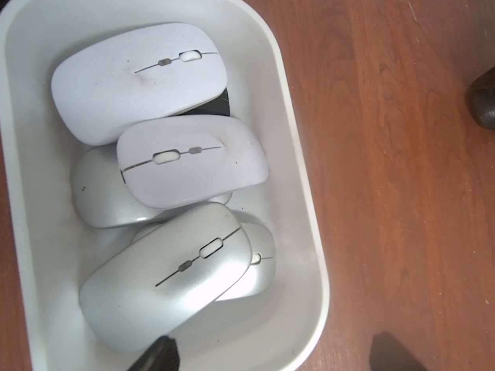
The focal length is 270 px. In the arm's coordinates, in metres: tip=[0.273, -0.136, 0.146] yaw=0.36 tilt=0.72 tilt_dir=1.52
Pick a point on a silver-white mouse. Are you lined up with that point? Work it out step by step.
Silver-white mouse: at (178, 268)
Where the gripper would land if it went straight down: (227, 291)
Error right in the image ≈ -0.035 m
Error up in the image ≈ 0.018 m
Image right, in the arm's axes = (cos(yaw), sin(yaw)) = (cos(0.36), sin(0.36)) = (0.936, 0.352)
Image up, in the arm's axes = (-sin(yaw), cos(yaw)) = (-0.352, 0.936)
Move = error right * image right + error up * image up = -0.035 * (0.936, 0.352) + 0.018 * (-0.352, 0.936) = (-0.039, 0.005) m
Target = tip + move = (0.273, -0.136) + (-0.039, 0.005) = (0.234, -0.131) m
Length of the move = sqrt((-0.039)^2 + 0.005^2) = 0.039 m
Lined up (within 0.02 m)? 0.039 >= 0.02, so no
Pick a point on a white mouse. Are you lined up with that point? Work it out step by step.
White mouse: at (149, 72)
Where the gripper would land if it went straight down: (227, 291)
Error right in the image ≈ -0.060 m
Error up in the image ≈ 0.136 m
Image right, in the arm's axes = (cos(yaw), sin(yaw)) = (cos(0.36), sin(0.36)) = (0.936, 0.352)
Image up, in the arm's axes = (-sin(yaw), cos(yaw)) = (-0.352, 0.936)
Move = error right * image right + error up * image up = -0.060 * (0.936, 0.352) + 0.136 * (-0.352, 0.936) = (-0.104, 0.106) m
Target = tip + move = (0.273, -0.136) + (-0.104, 0.106) = (0.169, -0.030) m
Length of the move = sqrt((-0.104)^2 + 0.106^2) = 0.148 m
Lined up (within 0.02 m)? 0.148 >= 0.02, so no
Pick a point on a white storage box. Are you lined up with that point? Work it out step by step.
White storage box: at (244, 343)
Where the gripper would land if it went straight down: (227, 291)
Error right in the image ≈ 0.014 m
Error up in the image ≈ -0.035 m
Image right, in the arm's axes = (cos(yaw), sin(yaw)) = (cos(0.36), sin(0.36)) = (0.936, 0.352)
Image up, in the arm's axes = (-sin(yaw), cos(yaw)) = (-0.352, 0.936)
Move = error right * image right + error up * image up = 0.014 * (0.936, 0.352) + (-0.035) * (-0.352, 0.936) = (0.025, -0.028) m
Target = tip + move = (0.273, -0.136) + (0.025, -0.028) = (0.298, -0.164) m
Length of the move = sqrt(0.025^2 + (-0.028)^2) = 0.038 m
Lined up (within 0.02 m)? 0.038 >= 0.02, so no
